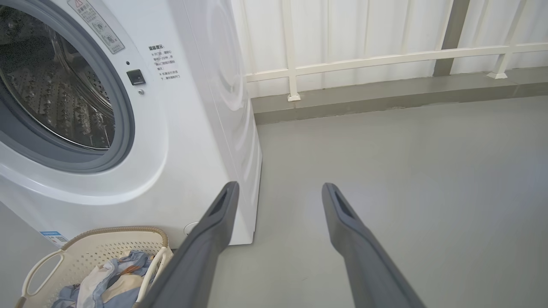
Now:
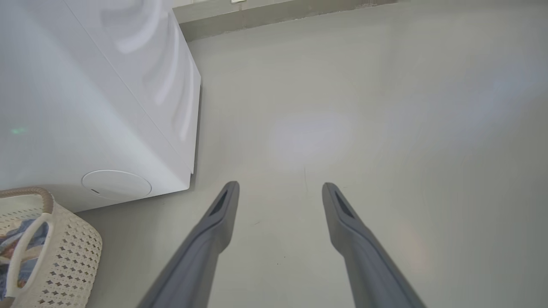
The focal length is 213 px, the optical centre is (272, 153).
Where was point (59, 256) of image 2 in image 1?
hidden
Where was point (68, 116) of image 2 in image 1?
[205, 186]
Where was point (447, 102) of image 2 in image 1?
[467, 198]
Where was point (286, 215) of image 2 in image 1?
[329, 279]
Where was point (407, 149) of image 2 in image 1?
[432, 235]
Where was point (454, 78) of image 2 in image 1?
[474, 177]
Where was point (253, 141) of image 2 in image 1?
[302, 213]
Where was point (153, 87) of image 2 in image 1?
[244, 169]
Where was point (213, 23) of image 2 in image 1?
[273, 115]
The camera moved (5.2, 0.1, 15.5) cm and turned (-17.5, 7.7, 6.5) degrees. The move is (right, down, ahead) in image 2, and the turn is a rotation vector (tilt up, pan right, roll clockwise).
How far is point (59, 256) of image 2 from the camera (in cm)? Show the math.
Same point in image 1: hidden, so can't triangulate
Depth by eye ≈ 28.6 cm
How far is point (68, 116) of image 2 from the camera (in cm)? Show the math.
Same point in image 1: (205, 186)
Lens distortion: too large to triangulate
Depth by eye ≈ 23.4 cm
